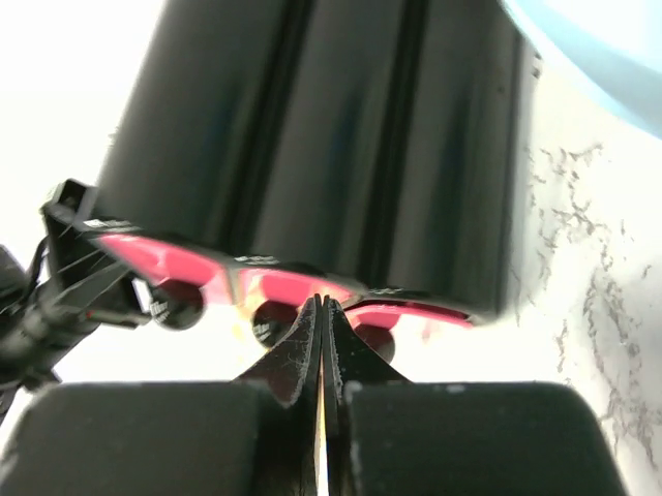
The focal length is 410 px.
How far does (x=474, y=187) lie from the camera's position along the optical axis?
0.18 meters

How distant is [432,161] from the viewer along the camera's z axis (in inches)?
6.98

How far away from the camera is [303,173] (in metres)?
0.17

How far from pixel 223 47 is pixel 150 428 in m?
0.18

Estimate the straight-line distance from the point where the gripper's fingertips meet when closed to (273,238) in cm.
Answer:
3.4

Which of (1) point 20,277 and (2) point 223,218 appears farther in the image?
(1) point 20,277

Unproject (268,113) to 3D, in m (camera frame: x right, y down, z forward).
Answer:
(-0.027, -0.060, 0.179)

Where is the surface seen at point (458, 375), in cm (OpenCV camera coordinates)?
(6.7, 6.5, 20.7)

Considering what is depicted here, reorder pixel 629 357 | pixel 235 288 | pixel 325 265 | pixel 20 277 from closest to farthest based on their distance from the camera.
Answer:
pixel 629 357 → pixel 325 265 → pixel 235 288 → pixel 20 277

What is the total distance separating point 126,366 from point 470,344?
23.02 inches

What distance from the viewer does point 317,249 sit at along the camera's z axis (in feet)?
0.52

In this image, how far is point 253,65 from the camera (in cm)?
17.7

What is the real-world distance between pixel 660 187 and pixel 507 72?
0.11 metres

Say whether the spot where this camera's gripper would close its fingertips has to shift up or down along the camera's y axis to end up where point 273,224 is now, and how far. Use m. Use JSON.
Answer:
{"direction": "up", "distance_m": 0.030}

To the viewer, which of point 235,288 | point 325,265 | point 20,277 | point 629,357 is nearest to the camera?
point 629,357

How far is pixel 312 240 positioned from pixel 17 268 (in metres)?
0.34

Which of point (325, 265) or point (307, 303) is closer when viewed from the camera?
point (307, 303)

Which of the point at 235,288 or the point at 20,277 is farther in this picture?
the point at 20,277

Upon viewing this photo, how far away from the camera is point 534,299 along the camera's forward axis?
0.541 feet

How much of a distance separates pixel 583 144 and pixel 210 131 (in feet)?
0.49

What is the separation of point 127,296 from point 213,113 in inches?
8.44

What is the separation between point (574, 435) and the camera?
31 millimetres

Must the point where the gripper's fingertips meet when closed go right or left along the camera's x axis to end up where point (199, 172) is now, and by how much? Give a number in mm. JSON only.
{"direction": "left", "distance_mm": 50}

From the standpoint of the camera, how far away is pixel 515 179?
199 millimetres

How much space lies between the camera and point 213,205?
0.534 feet

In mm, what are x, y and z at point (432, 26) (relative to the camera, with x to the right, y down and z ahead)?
(51, -109, 197)

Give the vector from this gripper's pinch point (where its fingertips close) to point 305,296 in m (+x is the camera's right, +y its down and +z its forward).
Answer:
(-0.011, 0.005, 0.070)
